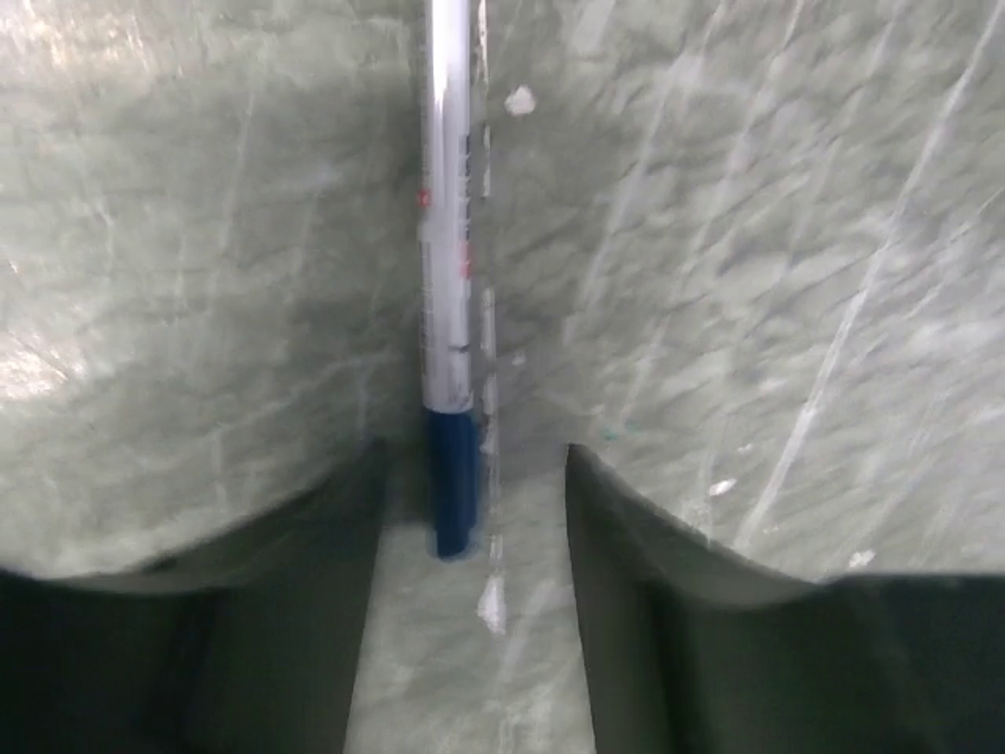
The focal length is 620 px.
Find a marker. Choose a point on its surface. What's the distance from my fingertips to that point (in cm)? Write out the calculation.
Where the fingertips would meet: at (476, 454), depth: about 14.9 cm
Marker: at (445, 226), depth: about 14.0 cm
Forward = object depth - fingertip depth = 14.0 - 14.9 = -0.9 cm
Right of the fingertips: about -0.7 cm
Down from the fingertips: about -5.3 cm
Straight-line distance = sqrt(forward^2 + right^2 + down^2) = sqrt((-0.9)^2 + (-0.7)^2 + (-5.3)^2) = 5.4 cm
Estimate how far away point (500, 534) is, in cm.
17.8
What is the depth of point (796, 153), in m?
0.174
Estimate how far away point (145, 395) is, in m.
0.126
